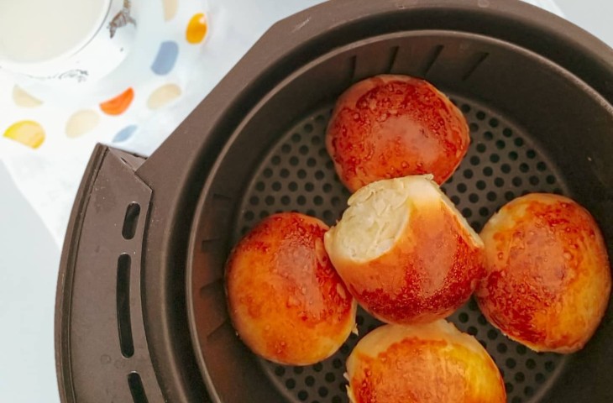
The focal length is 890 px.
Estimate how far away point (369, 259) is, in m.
0.374
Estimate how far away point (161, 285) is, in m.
0.358
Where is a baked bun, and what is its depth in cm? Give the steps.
Location: (406, 251)
Edges: (348, 209), (468, 296)
Span in pixels = sqrt((468 - 348)**2 + (296 - 209)**2) = 148 px
Physical span ~ 6.3 cm
Distance from the camera = focal length * physical span / span in pixels = 890 * 6.3 / 148 = 37.9 cm
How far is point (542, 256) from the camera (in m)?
0.395
